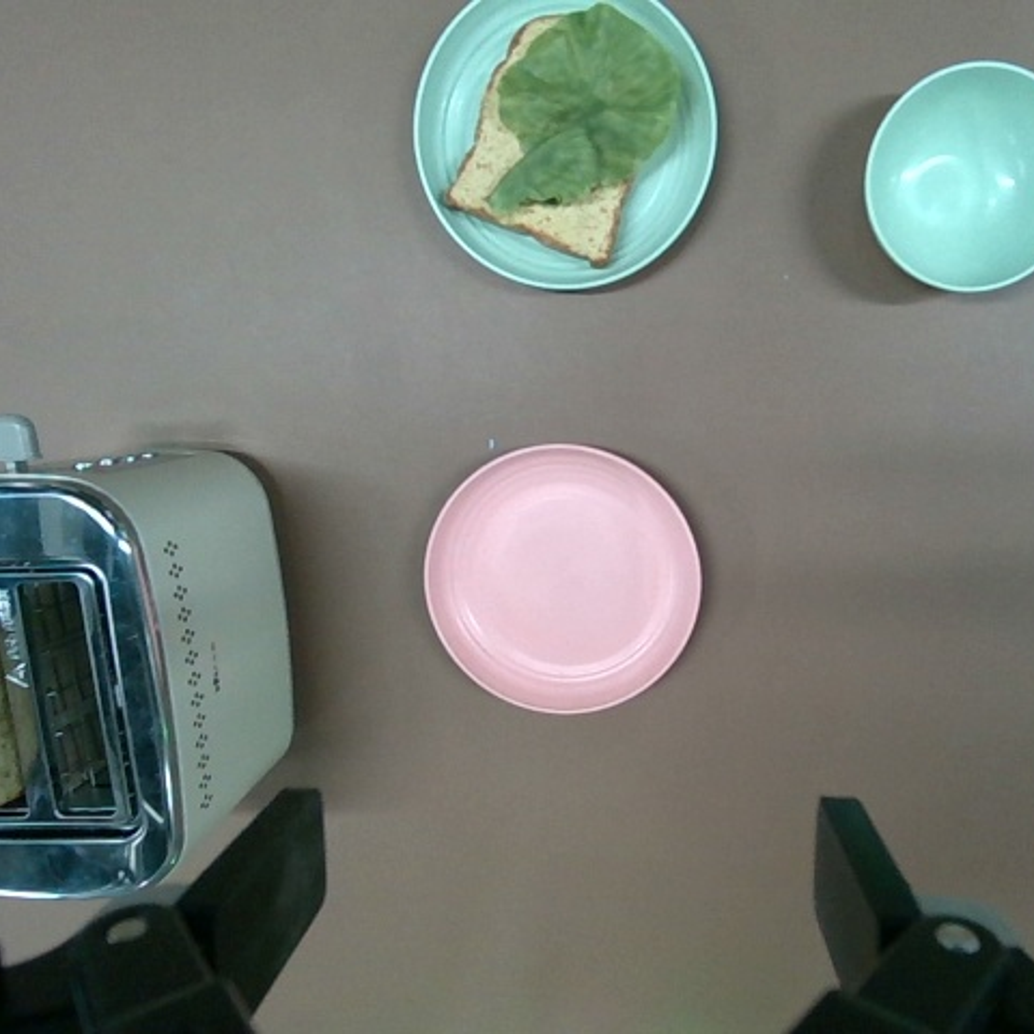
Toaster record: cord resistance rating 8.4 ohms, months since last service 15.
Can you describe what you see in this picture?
A brownish-grey surface holds a toaster on the left, an empty pink plate in the middle, a mint-green plate with bread and a green leaf at the top, and a mint-green bowl at the upper right, with two black gripper fingers at the bottom.
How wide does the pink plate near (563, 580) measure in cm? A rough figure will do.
20
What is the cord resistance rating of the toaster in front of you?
8.4 ohms
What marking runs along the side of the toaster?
A line of small dark dots
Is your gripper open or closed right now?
My gripper is open.
